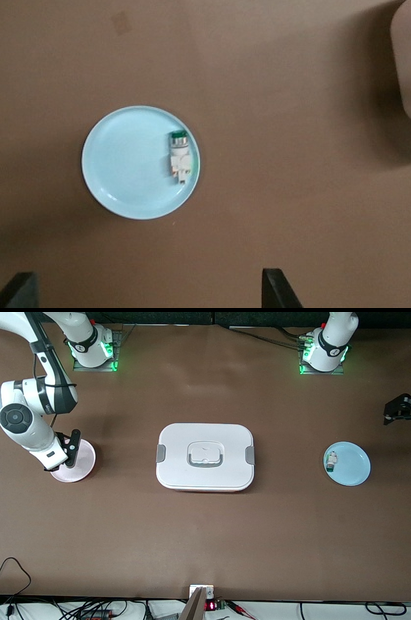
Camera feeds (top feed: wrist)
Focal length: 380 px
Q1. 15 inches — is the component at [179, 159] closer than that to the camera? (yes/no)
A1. no

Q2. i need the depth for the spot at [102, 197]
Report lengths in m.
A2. about 0.608 metres

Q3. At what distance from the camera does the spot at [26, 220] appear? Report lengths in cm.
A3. about 61.8 centimetres

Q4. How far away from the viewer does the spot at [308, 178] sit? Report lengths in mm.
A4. about 634 millimetres

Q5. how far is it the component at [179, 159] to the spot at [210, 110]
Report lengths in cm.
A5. about 9.1 centimetres

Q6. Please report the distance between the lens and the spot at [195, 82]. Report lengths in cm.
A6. about 58.0 centimetres

